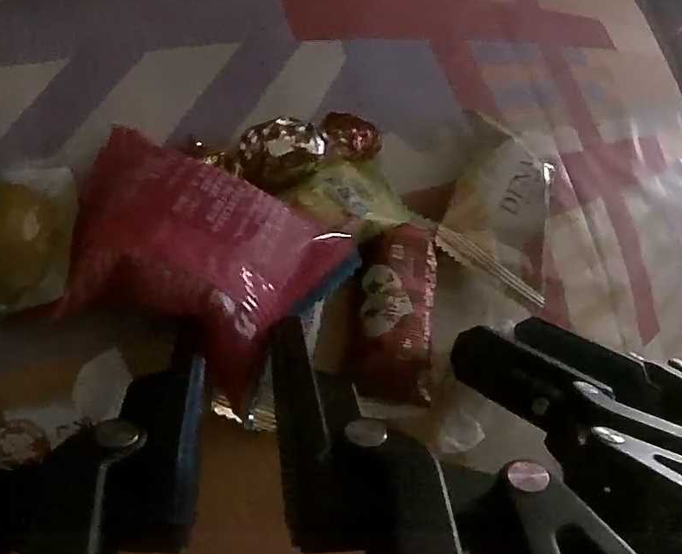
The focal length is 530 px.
Looking through the camera, the spot at column 505, row 39 is about 0.242 metres away.
The camera is separated from the spot at column 218, row 365 by 0.109 metres.
When the spot at column 298, row 444 and the spot at column 672, row 32 are compared by distance to the camera, the closer is the spot at column 298, row 444.
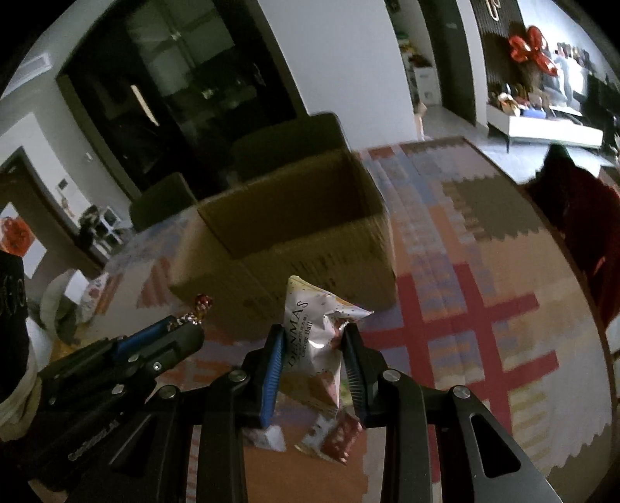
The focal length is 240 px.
Looking through the camera, the spot at column 149, row 113 is about 1.118 metres away.
The camera is separated from the spot at column 428, row 407 by 0.064 metres.
When the spot at column 195, row 93 and the spot at column 335, row 203 are compared by distance to the camera, the closer is the spot at column 335, row 203.
